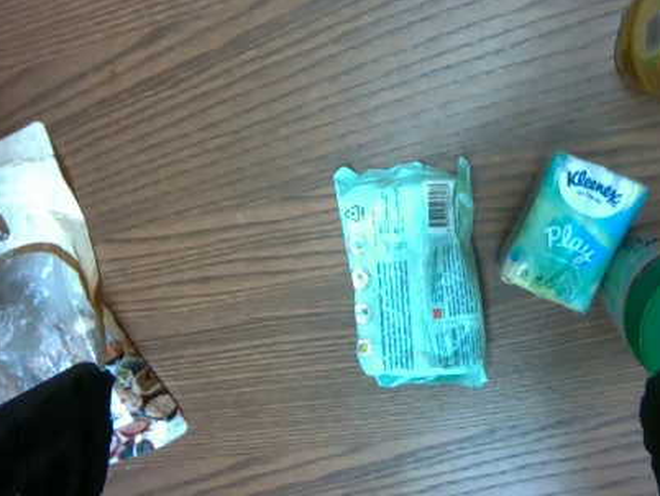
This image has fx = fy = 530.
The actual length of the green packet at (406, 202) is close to 12.2 cm.
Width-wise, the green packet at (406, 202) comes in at 6.9 cm.
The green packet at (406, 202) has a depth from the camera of 29.2 cm.
